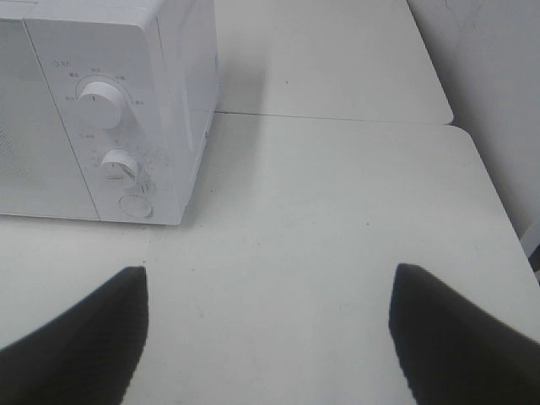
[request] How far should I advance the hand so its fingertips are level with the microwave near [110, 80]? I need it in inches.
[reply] 10.3 in
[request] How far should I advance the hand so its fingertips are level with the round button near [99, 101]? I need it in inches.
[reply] 9.9 in
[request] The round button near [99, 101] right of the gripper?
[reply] no
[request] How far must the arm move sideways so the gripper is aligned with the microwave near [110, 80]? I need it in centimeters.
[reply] 12.7 cm to the left
